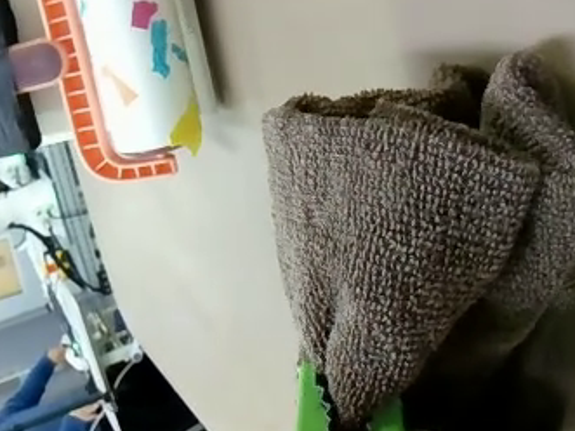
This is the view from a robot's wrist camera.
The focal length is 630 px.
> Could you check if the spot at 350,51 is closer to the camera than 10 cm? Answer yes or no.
no
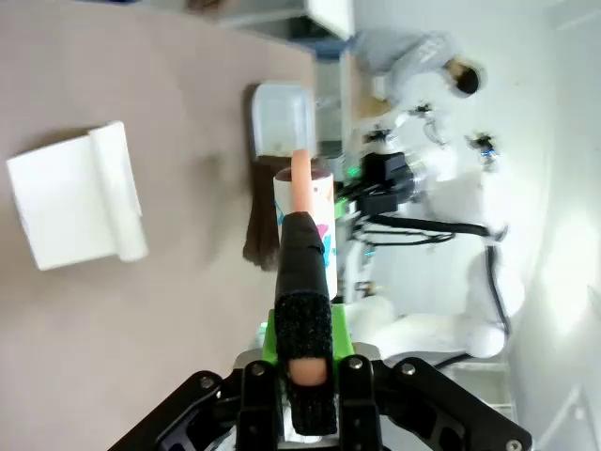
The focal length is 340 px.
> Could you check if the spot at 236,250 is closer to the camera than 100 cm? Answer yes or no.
yes
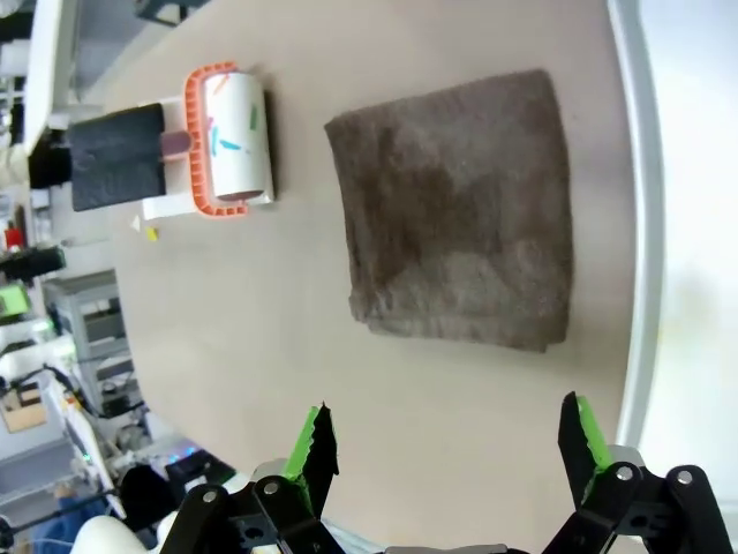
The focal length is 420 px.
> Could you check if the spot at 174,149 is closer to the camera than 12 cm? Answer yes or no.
no
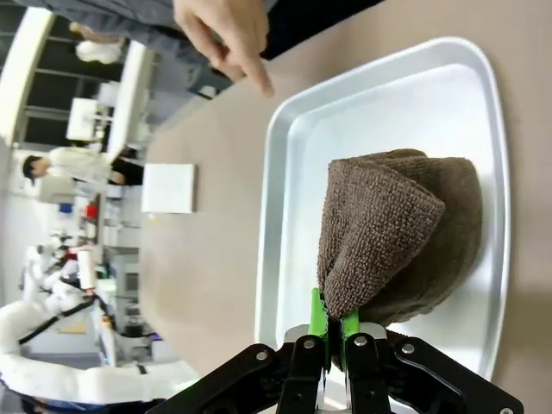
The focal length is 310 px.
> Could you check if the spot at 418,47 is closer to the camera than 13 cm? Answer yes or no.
no
